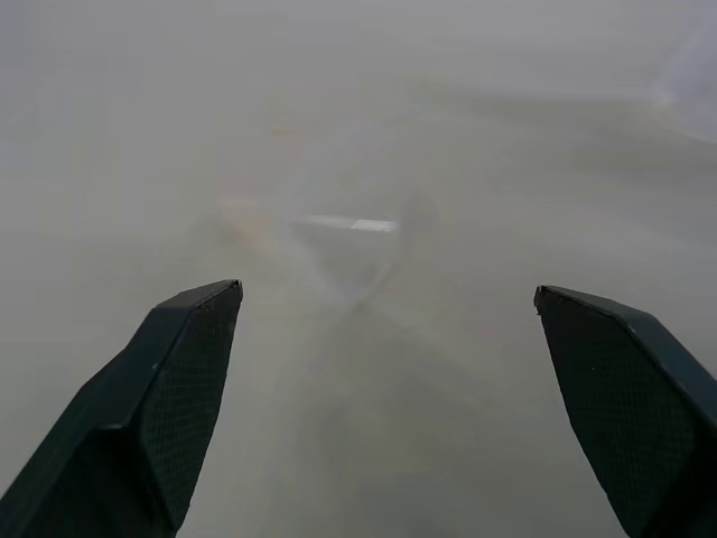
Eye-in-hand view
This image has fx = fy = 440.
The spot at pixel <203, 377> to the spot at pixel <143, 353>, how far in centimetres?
roughly 1.6 cm

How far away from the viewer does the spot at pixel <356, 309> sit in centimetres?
It's roughly 15.1 cm from the lens.

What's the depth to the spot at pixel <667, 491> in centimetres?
The camera is 6.1 cm from the spot at pixel <667, 491>.

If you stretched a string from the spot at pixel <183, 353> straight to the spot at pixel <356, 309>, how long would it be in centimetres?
Best guess: 8.7 cm.

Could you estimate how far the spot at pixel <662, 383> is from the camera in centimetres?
It's roughly 6.3 cm from the lens.

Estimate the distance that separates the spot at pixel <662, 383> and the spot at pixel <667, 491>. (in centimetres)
The distance is about 1.5 cm.

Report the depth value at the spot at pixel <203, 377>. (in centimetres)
About 7.7 cm from the camera.

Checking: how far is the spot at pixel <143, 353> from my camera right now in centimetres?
It's about 6.4 cm away.

